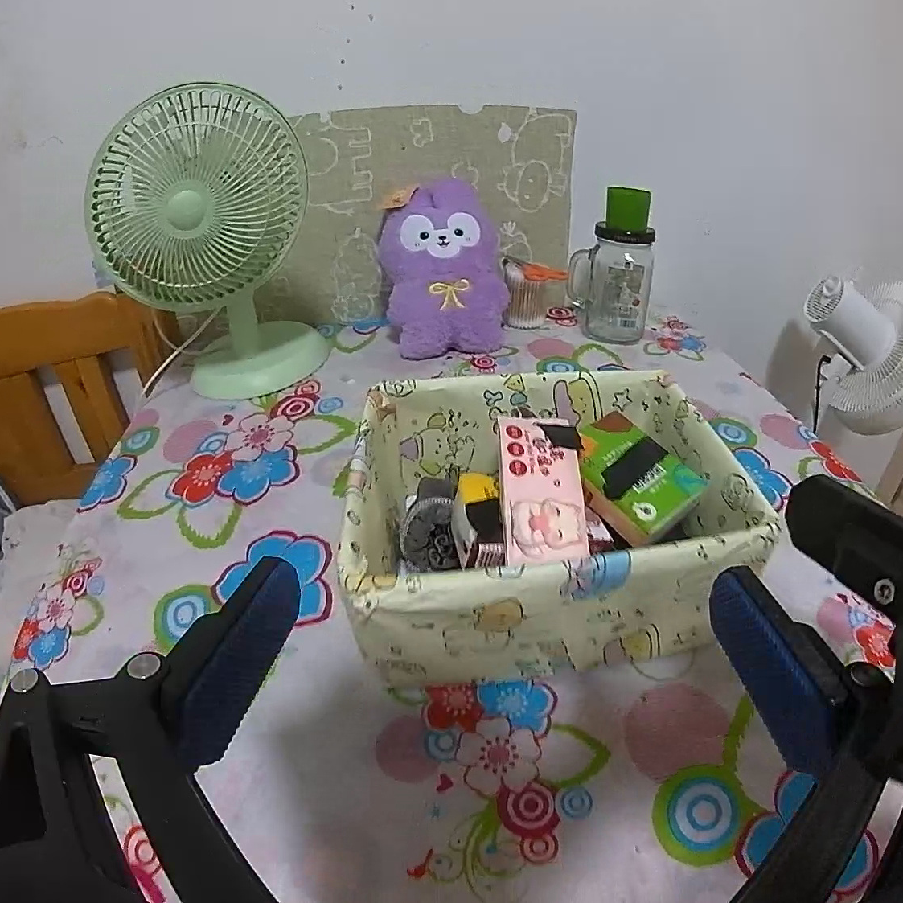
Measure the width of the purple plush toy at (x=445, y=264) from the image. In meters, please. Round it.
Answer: Maybe 0.13 meters.
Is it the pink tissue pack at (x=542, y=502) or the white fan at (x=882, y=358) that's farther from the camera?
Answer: The farther one is the white fan.
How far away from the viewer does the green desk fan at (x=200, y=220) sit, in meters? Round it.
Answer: About 0.33 meters from the camera.
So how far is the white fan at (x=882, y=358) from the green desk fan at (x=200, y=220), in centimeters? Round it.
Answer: The distance is about 93 centimeters.
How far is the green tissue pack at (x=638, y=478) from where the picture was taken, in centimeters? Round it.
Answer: Around 25 centimeters.
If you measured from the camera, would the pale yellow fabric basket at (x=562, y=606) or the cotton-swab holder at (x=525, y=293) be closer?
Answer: The pale yellow fabric basket is nearer the lens.
